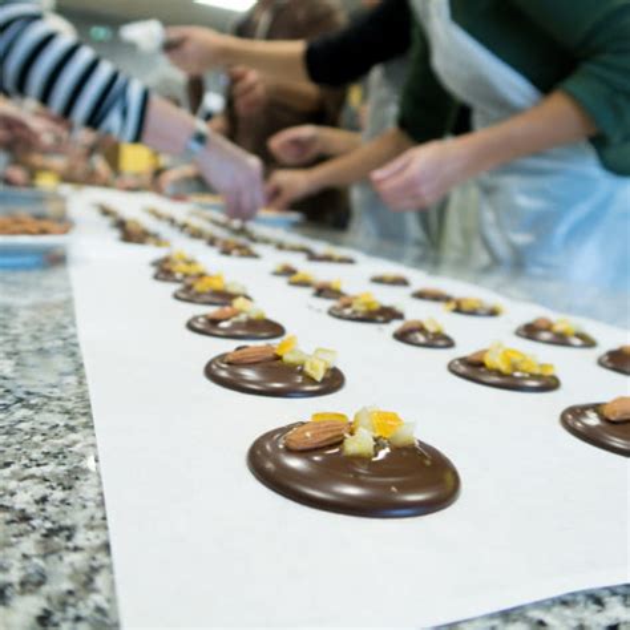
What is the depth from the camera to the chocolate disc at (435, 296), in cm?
45.3
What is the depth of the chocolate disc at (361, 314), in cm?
37.0
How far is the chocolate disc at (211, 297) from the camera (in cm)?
37.4
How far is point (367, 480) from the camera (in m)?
0.156
